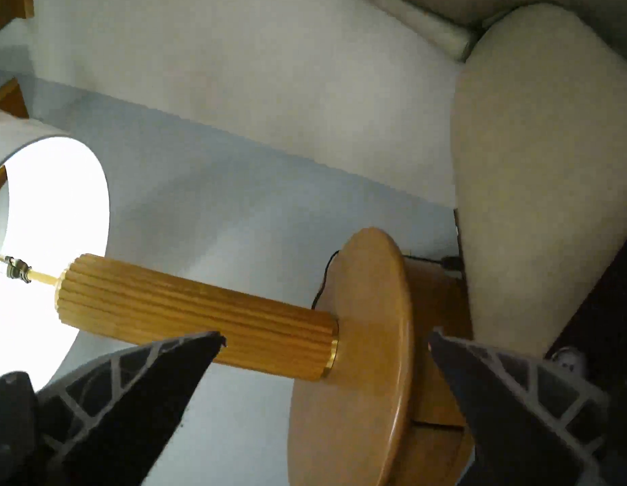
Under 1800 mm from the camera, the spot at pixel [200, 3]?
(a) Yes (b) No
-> (a)
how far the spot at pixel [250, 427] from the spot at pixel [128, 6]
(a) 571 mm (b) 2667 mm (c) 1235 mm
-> (c)
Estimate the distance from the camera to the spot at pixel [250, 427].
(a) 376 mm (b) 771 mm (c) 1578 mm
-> (b)
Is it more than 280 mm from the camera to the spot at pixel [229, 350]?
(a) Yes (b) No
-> (a)
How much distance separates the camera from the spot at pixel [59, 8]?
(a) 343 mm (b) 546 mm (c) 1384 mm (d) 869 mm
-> (d)
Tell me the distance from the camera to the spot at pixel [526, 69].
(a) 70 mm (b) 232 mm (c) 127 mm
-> (b)
